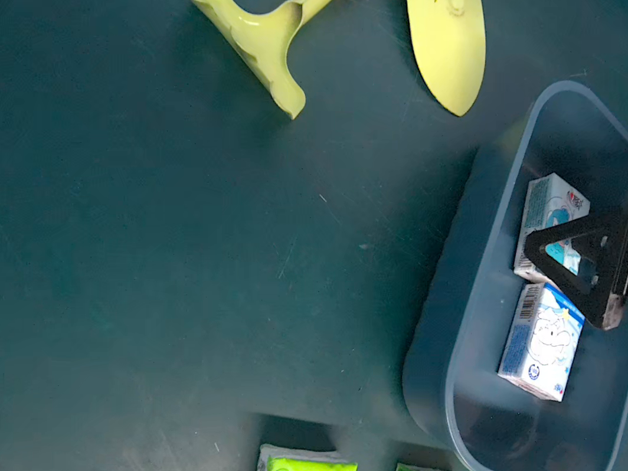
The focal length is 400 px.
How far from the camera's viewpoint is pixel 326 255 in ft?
0.790

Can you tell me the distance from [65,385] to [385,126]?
0.721 feet

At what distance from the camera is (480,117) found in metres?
0.296

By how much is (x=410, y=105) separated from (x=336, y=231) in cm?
9.9

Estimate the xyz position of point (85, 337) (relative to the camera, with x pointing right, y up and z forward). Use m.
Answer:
(-0.105, -0.046, 0.196)

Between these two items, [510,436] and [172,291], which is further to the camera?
[510,436]

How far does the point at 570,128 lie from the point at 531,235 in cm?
7.8

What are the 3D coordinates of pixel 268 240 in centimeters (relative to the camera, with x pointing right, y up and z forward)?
(-2.4, -0.4, 23.0)

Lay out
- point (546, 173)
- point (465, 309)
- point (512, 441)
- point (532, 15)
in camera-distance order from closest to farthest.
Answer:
point (465, 309), point (512, 441), point (546, 173), point (532, 15)

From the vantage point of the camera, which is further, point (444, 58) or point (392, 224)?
point (444, 58)

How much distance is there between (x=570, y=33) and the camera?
34.5 centimetres

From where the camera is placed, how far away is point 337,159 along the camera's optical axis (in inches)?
9.89

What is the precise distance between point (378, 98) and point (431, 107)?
43 mm

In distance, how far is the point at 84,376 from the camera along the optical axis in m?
0.193

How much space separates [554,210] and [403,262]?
0.394ft

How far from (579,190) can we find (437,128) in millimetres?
131

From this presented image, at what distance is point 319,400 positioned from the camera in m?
0.228

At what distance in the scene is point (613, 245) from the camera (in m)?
0.196

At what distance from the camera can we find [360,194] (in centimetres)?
25.4

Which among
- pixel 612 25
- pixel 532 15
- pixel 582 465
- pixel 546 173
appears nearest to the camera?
pixel 582 465

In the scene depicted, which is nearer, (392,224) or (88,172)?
(88,172)

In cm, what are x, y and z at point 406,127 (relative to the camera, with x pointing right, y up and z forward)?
(6.3, 6.6, 27.2)

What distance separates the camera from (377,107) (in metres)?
0.266
